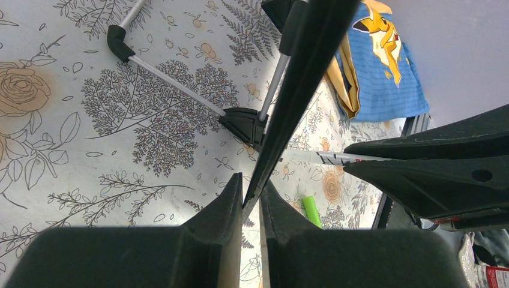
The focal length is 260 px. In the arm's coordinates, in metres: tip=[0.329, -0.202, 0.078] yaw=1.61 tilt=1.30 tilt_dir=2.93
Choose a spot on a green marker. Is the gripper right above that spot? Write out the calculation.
Green marker: at (308, 200)
Going straight down, the gripper lands at: (192, 193)
Offset right in the picture: about 0.138 m
Offset up in the picture: about 0.006 m (measured in the arm's xy plane; from this camera angle, the point appears below the landing spot)
Picture right, in the arm's axes = (cos(yaw), sin(yaw)) = (cos(1.61), sin(1.61)) = (-0.039, 0.999)
Picture up, in the arm's axes = (-sin(yaw), cos(yaw)) = (-0.999, -0.039)
Move = offset right * picture right + offset up * picture up = 0.138 * (-0.039, 0.999) + 0.006 * (-0.999, -0.039) = (-0.011, 0.138) m
Target = tip + move = (0.329, -0.202) + (-0.011, 0.138) = (0.318, -0.064) m
Length of the move = sqrt((-0.011)^2 + 0.138^2) = 0.138 m
Lined up (within 0.02 m)? 0.138 >= 0.02, so no
